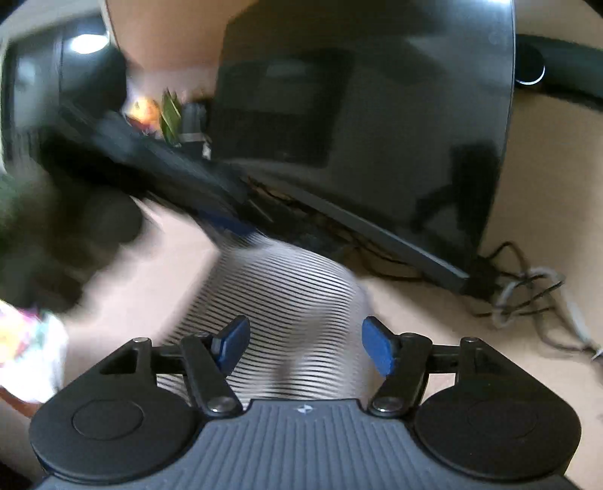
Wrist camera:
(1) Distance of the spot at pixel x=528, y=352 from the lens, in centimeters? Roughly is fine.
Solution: Approximately 24cm.
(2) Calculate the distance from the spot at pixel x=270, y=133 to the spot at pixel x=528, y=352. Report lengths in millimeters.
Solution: 491mm or so.
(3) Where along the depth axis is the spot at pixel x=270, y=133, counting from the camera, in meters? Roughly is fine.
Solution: Depth: 0.44m.
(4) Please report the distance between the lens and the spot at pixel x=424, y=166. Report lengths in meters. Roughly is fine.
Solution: About 0.22m.
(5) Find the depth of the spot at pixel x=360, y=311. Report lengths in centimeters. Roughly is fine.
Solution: Estimated at 22cm.
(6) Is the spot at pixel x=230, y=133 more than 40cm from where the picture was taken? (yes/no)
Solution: Yes
